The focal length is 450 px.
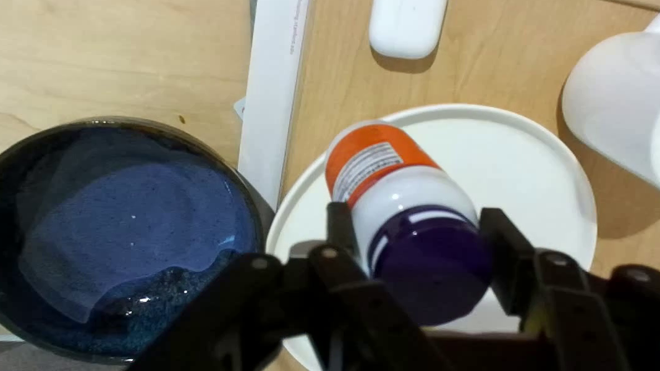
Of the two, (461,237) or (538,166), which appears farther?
(538,166)

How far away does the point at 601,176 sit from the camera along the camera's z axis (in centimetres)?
34.6

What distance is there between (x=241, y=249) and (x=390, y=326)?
0.892 feet

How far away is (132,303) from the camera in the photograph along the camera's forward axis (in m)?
0.366

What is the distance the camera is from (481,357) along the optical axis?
0.294 feet

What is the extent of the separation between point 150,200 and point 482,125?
250 millimetres

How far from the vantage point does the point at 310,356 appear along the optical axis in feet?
1.222

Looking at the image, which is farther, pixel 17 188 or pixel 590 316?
pixel 17 188

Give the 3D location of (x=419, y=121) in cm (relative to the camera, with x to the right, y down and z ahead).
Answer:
(6.1, -4.3, 30.5)

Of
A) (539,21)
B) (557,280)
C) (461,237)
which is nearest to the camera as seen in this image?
(557,280)

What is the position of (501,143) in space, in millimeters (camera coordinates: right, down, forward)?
(121, -30, 317)

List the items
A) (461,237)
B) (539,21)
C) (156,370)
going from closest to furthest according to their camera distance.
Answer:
(156,370), (461,237), (539,21)

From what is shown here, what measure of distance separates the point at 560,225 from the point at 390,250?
262 mm

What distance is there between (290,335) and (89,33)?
0.907ft

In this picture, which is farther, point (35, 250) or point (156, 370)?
point (35, 250)

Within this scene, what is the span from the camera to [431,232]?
0.140m

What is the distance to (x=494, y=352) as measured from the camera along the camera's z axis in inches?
3.60

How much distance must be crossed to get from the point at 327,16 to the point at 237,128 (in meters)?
0.110

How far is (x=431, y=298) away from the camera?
0.494ft

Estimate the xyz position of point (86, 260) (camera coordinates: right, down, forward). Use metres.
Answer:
(-0.188, 0.058, 0.357)

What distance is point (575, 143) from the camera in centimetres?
33.2

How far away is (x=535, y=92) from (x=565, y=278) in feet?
0.769

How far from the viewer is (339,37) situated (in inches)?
11.39
